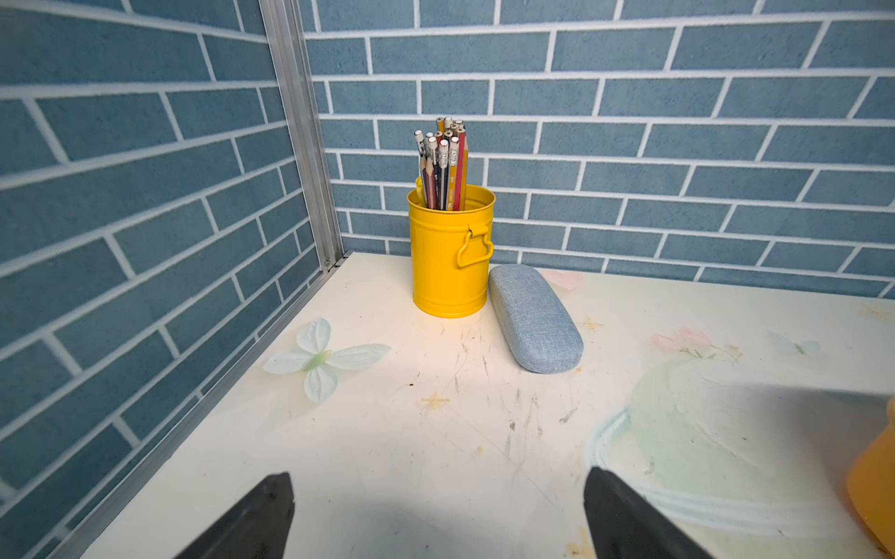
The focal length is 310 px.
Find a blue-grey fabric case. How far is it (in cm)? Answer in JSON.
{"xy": [542, 334], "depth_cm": 28.0}
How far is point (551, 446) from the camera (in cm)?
23.2
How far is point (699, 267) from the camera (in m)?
0.428
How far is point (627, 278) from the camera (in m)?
0.421
